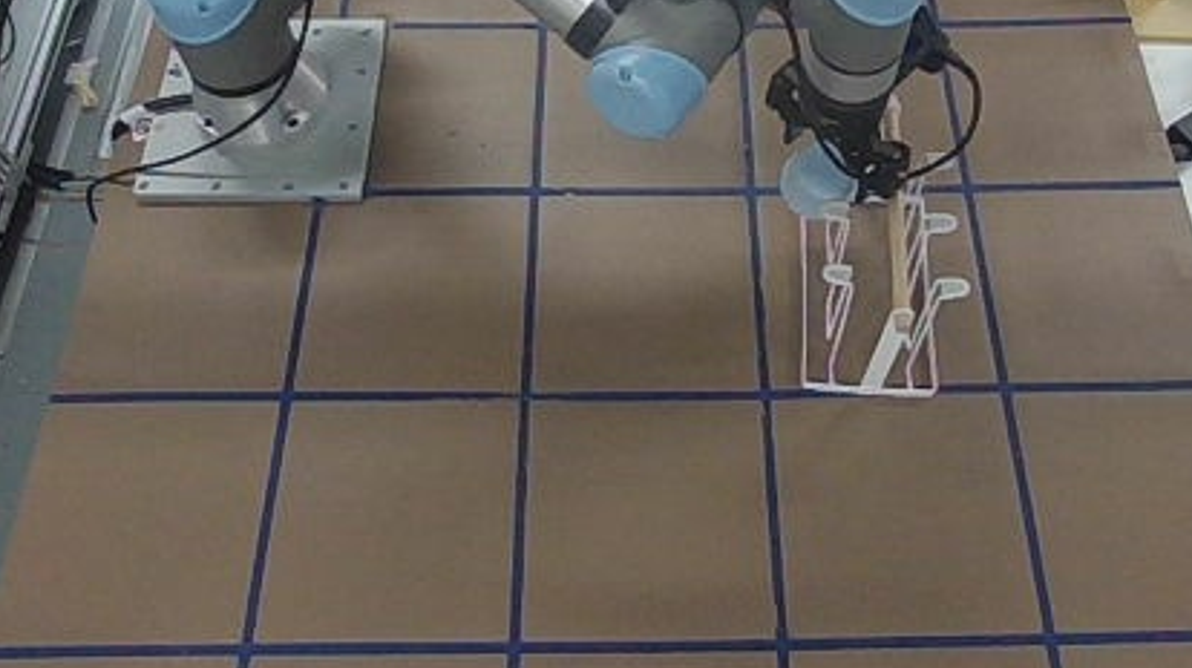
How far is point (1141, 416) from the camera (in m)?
1.05
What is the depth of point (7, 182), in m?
1.99
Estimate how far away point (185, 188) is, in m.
1.18
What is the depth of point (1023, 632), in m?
0.95
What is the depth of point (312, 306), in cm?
111.3
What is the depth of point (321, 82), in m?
1.20
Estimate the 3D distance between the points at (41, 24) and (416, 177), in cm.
141.3
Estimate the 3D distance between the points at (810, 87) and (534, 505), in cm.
46.7
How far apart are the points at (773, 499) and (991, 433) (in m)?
0.23
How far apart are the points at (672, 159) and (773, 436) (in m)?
0.34
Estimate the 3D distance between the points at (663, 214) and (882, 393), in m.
0.30
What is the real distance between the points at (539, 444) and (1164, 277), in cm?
67.5
